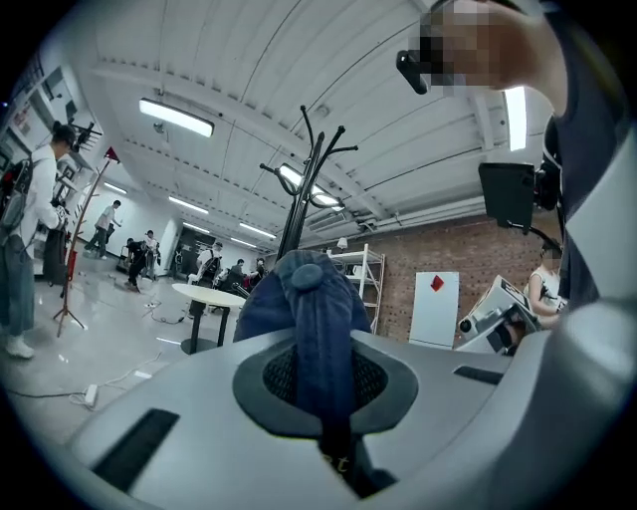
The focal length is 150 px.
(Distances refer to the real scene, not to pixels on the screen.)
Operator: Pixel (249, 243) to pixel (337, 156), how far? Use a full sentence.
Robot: distance from pixel (249, 243) to pixel (337, 156) is roughly 14.0 feet
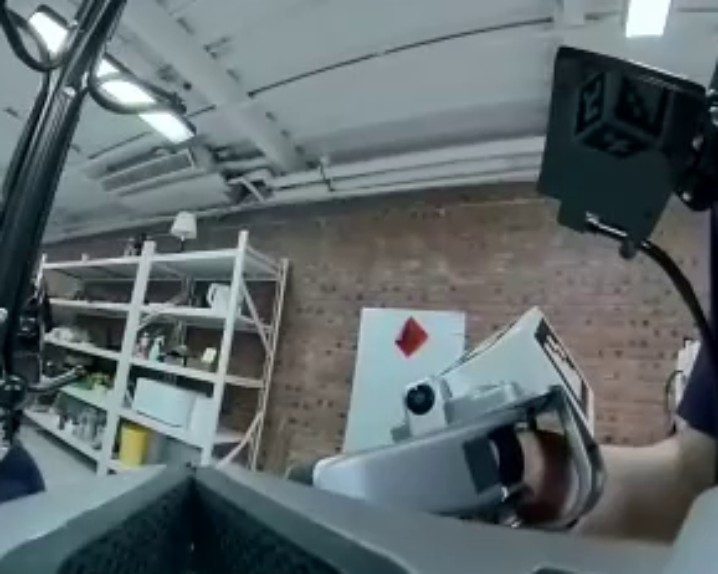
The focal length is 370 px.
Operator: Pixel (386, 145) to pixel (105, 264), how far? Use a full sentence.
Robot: distance from pixel (386, 145) to pixel (105, 264) is roughly 8.4 feet
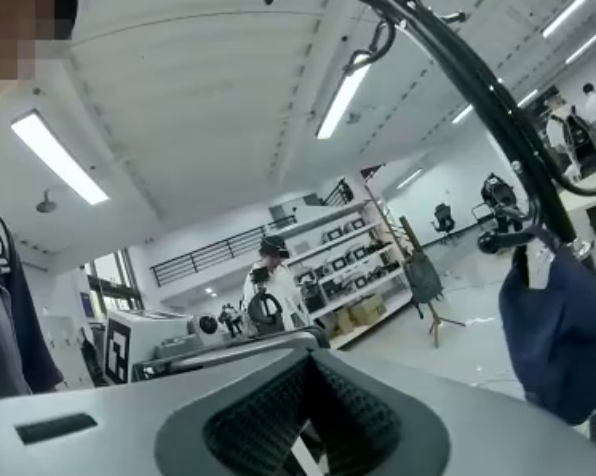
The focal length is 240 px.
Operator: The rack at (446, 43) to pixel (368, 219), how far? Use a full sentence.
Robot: distance from the rack at (446, 43) to pixel (368, 219) is roughly 11.4 feet
